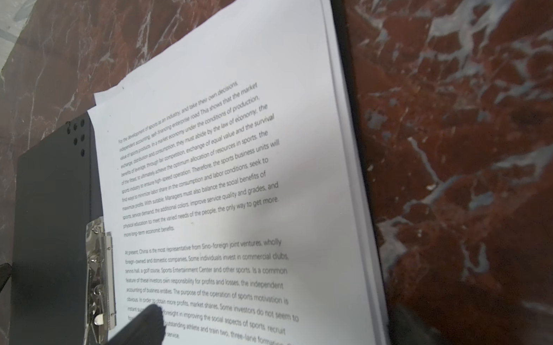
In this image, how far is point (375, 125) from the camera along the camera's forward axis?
0.107 m

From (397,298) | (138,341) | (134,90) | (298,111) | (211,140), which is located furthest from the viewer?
(134,90)

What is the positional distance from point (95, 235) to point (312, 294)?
21.4 cm

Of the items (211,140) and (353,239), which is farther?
(211,140)

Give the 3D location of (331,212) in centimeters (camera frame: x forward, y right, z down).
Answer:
(10.8, 2.5, 1.7)

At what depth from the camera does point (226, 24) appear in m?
0.151

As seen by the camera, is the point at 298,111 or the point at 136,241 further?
the point at 136,241

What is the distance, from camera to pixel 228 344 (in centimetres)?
13.2

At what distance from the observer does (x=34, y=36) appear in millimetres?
366

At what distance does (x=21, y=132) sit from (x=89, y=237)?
0.291 metres

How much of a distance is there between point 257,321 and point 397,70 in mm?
131

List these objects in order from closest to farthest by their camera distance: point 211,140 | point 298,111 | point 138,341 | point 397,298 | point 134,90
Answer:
point 138,341, point 397,298, point 298,111, point 211,140, point 134,90

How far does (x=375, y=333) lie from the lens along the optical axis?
0.317 ft

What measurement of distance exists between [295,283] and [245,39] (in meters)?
0.129

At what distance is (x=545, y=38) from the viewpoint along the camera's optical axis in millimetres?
82

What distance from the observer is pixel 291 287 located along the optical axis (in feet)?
0.380

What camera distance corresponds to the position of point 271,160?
0.126 meters

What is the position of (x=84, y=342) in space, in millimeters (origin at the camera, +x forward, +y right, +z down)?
(215, -178, 148)

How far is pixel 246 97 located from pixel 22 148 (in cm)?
43.7

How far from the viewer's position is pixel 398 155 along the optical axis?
0.101m

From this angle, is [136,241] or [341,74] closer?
[341,74]

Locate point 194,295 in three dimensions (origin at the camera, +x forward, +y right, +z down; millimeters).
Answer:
(148, -51, 73)

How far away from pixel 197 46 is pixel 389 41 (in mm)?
122
